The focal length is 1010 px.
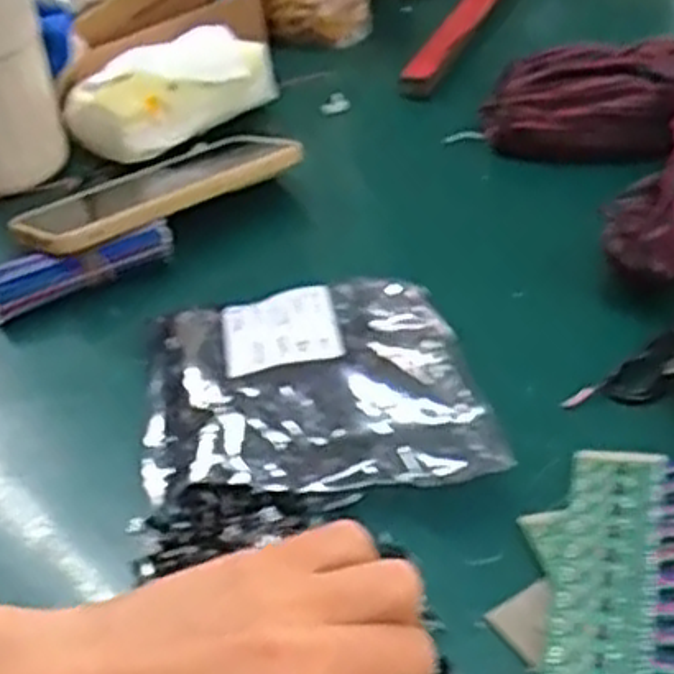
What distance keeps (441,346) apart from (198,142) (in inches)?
10.68

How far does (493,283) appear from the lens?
0.61 m

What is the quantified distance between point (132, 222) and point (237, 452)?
19.6cm

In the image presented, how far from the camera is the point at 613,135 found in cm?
61.3

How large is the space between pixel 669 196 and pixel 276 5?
402 mm

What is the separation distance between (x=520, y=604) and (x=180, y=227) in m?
0.30

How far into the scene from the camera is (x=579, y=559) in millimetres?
366

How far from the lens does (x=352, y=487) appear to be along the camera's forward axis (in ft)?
1.32

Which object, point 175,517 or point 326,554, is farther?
point 175,517

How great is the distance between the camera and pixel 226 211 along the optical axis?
0.59 meters

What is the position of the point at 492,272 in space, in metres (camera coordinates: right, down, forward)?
(0.096, -0.040, 0.627)

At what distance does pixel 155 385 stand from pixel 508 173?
0.932 ft

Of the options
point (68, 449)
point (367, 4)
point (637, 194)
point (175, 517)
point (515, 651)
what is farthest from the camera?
point (367, 4)

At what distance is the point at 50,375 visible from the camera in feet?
1.68

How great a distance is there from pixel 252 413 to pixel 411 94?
1.196 ft

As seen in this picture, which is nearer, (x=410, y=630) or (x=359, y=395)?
(x=410, y=630)

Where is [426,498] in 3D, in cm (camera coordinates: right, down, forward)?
(3.5, 6.3, 39.8)

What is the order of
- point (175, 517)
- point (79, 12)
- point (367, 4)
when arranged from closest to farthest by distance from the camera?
point (175, 517) < point (79, 12) < point (367, 4)

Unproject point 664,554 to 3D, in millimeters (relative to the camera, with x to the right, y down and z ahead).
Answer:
(116, 77, 362)

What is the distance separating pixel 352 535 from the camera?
0.31 metres

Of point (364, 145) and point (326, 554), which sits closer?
point (326, 554)

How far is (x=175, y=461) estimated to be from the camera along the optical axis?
1.394 ft

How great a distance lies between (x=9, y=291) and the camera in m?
0.54
